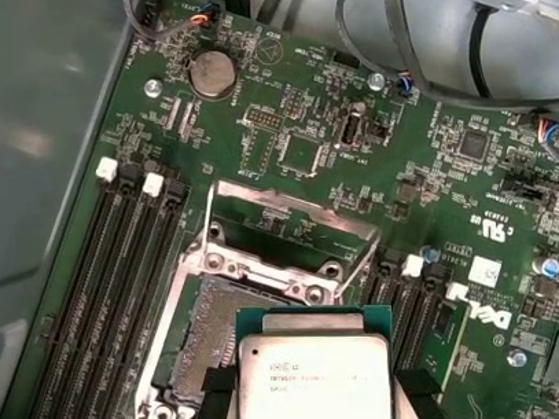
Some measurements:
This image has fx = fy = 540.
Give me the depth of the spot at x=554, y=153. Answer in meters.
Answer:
Looks like 0.231 m.
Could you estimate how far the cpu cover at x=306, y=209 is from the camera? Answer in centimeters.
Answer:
I'd say 24.5 cm.
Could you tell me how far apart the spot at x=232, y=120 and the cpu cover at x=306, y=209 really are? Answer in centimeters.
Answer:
Just about 5.2 cm.
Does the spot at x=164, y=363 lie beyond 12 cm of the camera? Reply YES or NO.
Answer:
YES
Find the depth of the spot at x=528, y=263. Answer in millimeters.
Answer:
Roughly 248 mm from the viewpoint.
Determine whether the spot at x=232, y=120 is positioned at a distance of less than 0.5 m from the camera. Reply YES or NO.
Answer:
YES
